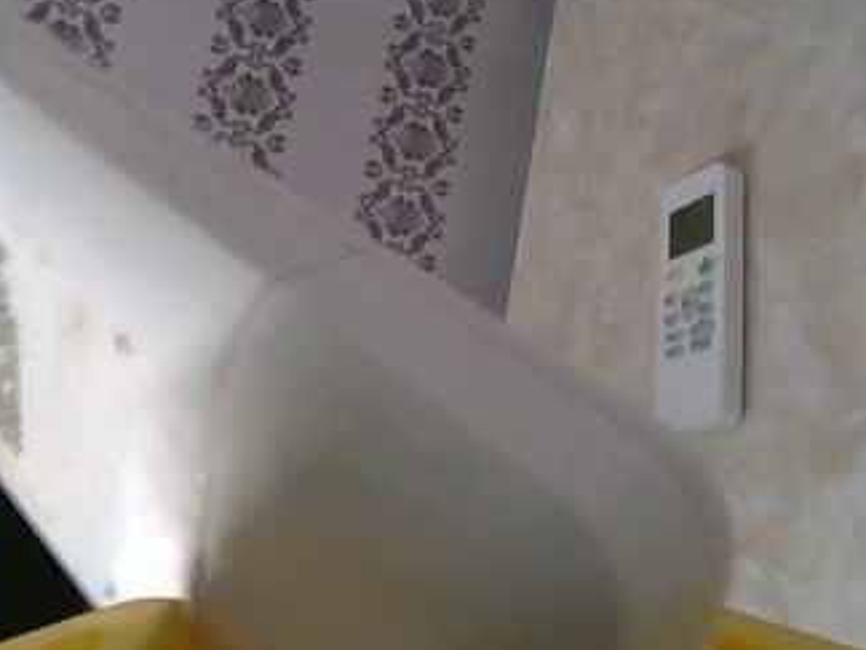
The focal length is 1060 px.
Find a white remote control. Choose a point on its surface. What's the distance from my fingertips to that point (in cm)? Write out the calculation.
Where the fingertips would meet: pixel (411, 647), depth ~ 9.3 cm
White remote control: pixel (698, 303), depth ~ 51.2 cm
Forward = object depth - fingertip depth = 51.2 - 9.3 = 41.9 cm
Right of the fingertips ~ 14.3 cm
Down from the fingertips ~ -0.9 cm
Straight-line distance = sqrt(forward**2 + right**2 + down**2) = sqrt(41.9**2 + 14.3**2 + (-0.9)**2) = 44.3 cm
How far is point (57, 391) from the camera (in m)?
0.11
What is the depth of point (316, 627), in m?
0.08
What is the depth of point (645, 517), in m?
0.07
